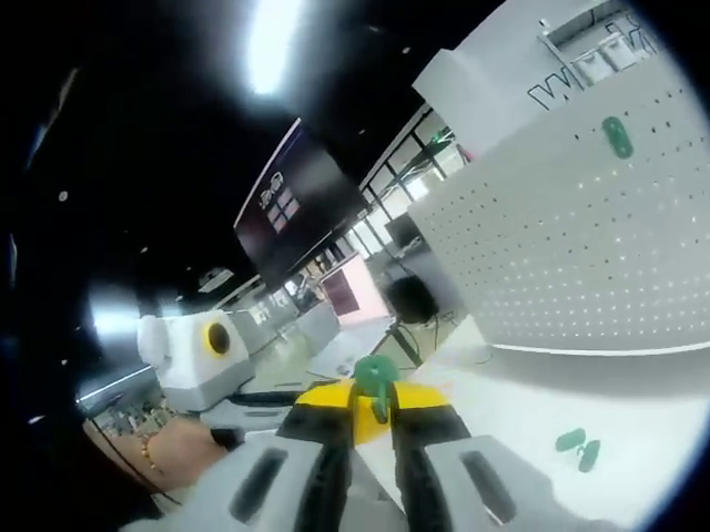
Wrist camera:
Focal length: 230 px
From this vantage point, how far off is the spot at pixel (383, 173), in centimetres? 499.7 centimetres
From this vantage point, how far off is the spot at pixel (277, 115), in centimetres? 200.9 centimetres
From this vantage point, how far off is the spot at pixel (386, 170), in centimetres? 485.2 centimetres
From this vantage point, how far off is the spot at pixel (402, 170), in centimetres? 450.9 centimetres
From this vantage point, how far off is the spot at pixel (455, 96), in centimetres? 204.5 centimetres
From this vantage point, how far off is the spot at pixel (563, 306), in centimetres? 27.2 centimetres
